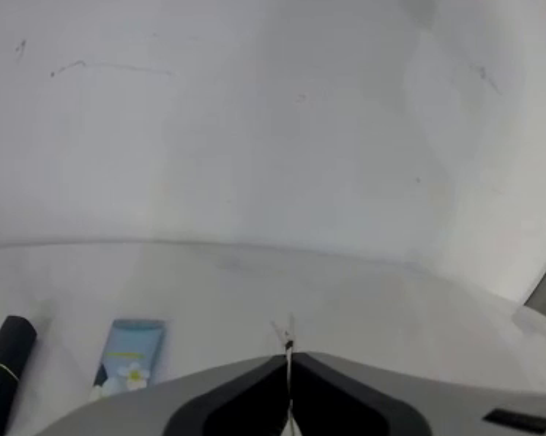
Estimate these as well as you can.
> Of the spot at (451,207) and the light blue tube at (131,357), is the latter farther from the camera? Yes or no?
no
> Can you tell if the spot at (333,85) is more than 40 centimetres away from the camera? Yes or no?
no
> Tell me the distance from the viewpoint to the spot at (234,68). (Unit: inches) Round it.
roughly 7 inches
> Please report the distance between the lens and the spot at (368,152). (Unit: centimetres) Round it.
roughly 24 centimetres
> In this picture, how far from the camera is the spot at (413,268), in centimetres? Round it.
roughly 30 centimetres
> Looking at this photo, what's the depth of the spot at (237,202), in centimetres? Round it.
roughly 23 centimetres
